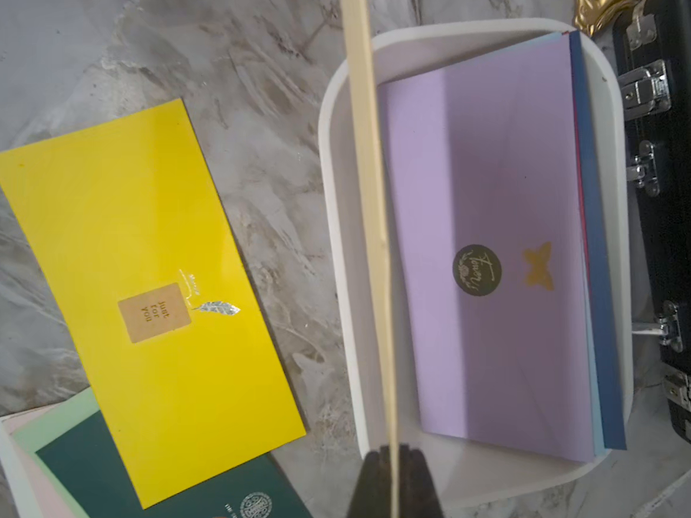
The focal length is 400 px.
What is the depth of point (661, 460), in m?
0.320
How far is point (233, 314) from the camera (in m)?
0.259
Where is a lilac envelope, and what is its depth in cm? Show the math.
Position in the image: (499, 261)
Edges: (474, 58), (502, 444)
Apparent size = sqrt((502 - 474)^2 + (444 - 58)^2) = 387 px
Actual size: about 21.2 cm
Depth = focal length * actual size / apparent size = 400 * 21.2 / 387 = 21.9 cm
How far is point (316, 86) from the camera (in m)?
0.252
